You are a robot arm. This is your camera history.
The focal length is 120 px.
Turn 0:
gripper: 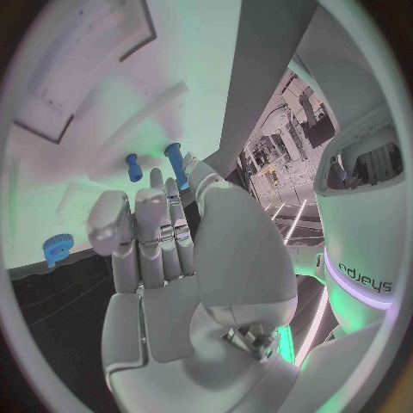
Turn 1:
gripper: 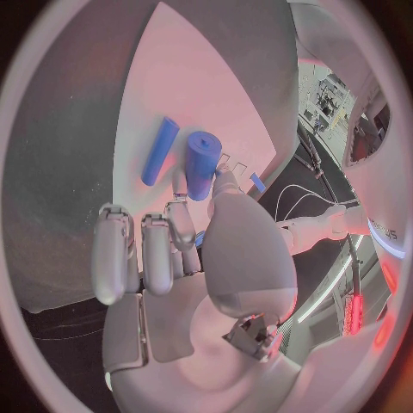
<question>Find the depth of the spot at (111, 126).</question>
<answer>~6.2 cm.</answer>
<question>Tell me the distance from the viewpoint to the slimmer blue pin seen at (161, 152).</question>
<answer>~8.6 cm.</answer>
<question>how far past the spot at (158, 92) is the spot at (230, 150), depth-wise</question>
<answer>~9.8 cm.</answer>
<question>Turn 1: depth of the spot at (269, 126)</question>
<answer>~18.0 cm.</answer>
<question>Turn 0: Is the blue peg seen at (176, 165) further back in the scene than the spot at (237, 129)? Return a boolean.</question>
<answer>False</answer>
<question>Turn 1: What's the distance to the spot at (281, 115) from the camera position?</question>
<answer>~18.1 cm.</answer>
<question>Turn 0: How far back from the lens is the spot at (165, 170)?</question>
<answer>~17.1 cm.</answer>
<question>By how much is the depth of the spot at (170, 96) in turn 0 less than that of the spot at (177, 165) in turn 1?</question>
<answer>4.9 cm.</answer>
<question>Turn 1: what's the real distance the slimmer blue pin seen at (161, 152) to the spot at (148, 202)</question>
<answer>~6.6 cm.</answer>
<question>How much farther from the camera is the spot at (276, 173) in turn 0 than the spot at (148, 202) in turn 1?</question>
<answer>241.9 cm.</answer>
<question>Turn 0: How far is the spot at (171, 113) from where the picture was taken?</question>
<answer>~9.2 cm.</answer>
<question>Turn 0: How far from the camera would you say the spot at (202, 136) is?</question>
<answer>~15.9 cm.</answer>
